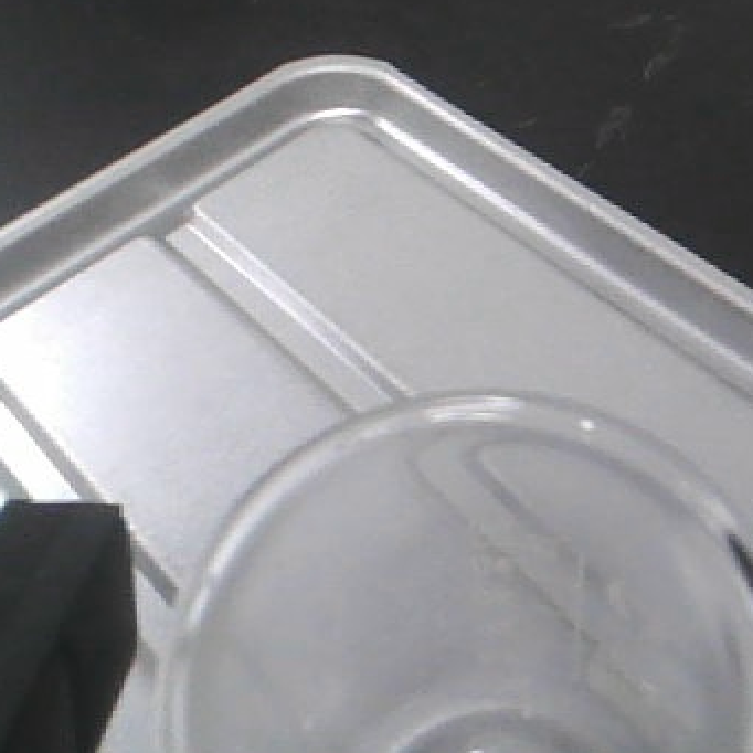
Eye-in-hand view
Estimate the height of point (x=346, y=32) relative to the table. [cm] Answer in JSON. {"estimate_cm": 0.0}
